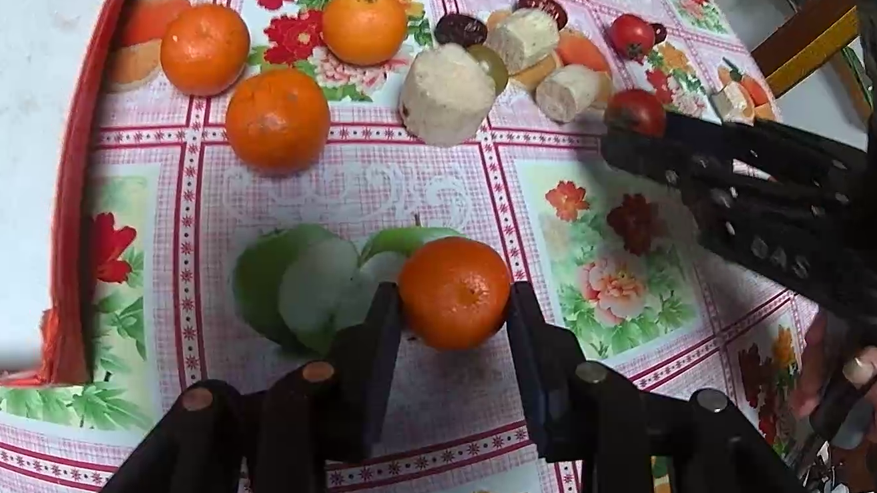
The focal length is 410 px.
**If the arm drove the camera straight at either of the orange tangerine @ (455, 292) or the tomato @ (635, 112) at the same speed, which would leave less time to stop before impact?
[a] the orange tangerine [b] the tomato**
a

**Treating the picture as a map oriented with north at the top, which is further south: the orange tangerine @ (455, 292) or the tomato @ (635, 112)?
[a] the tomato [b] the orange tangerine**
b

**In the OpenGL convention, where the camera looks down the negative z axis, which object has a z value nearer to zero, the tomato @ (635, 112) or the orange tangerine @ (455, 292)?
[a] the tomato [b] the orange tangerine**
b

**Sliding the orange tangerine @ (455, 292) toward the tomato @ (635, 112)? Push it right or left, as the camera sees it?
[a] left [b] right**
b

